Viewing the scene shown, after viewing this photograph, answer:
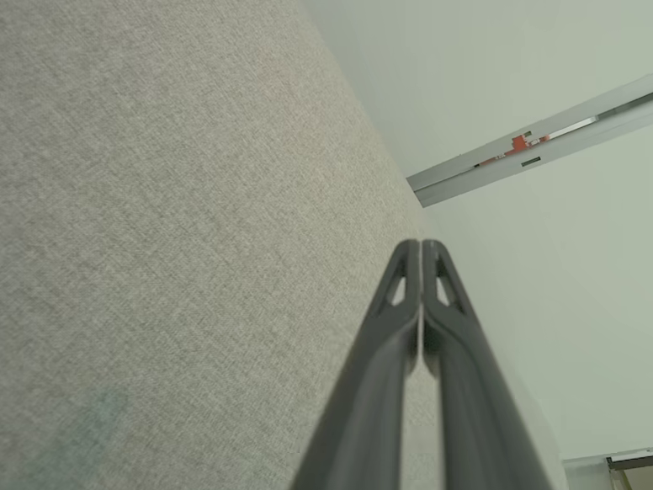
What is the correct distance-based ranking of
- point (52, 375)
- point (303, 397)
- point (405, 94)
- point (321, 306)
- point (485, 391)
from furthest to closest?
point (405, 94) > point (321, 306) > point (303, 397) > point (52, 375) > point (485, 391)

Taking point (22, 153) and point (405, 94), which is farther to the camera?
point (405, 94)

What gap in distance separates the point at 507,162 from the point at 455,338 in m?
0.722

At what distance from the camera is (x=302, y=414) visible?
219 millimetres

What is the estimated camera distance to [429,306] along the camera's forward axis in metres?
0.078

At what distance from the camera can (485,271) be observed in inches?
33.32

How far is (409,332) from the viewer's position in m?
0.075

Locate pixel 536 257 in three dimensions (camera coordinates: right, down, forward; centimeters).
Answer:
(43.3, 2.6, 78.4)

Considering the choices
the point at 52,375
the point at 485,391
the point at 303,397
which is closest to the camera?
the point at 485,391

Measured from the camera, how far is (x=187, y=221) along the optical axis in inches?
7.96

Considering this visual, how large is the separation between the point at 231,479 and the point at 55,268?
108mm

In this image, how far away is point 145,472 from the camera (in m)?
0.161

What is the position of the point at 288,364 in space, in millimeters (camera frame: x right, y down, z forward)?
(-19, 62, 221)

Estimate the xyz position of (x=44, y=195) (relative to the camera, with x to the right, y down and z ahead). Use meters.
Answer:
(-0.098, -0.018, 0.162)

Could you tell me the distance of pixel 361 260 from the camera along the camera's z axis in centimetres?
30.2

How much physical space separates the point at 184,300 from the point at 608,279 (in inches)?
33.92

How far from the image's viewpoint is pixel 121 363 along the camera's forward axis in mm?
165

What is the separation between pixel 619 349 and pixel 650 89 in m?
0.603

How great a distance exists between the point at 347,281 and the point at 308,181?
73 millimetres

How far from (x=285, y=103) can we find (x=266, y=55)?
37 millimetres

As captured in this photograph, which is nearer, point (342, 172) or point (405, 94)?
point (342, 172)

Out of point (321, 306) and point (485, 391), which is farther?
point (321, 306)

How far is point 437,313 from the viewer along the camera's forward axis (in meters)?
0.075
